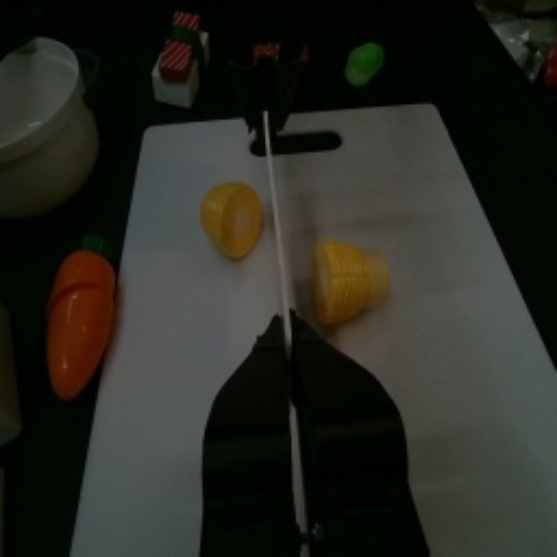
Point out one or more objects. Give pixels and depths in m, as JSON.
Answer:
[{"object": "white cutting board", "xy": [458, 307], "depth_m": 0.264}]

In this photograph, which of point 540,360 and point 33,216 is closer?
point 540,360

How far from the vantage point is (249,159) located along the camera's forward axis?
1.134 ft

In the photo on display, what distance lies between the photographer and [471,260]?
11.24 inches

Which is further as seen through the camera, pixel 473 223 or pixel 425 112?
pixel 425 112

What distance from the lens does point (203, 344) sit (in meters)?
0.254

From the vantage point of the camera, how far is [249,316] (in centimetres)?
26.4

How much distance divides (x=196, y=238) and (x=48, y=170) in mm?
134

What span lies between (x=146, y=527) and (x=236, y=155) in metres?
0.256

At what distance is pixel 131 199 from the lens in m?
0.323

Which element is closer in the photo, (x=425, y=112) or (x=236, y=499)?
(x=236, y=499)

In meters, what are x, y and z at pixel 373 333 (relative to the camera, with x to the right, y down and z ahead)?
(0.070, 0.029, 0.255)

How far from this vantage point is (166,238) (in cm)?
30.0

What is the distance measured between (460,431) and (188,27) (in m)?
0.413

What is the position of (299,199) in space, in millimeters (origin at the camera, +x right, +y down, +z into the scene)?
(19, -58, 319)

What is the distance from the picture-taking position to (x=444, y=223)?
0.304 meters

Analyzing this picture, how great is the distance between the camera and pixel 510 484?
208 mm

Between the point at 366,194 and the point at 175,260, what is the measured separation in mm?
179
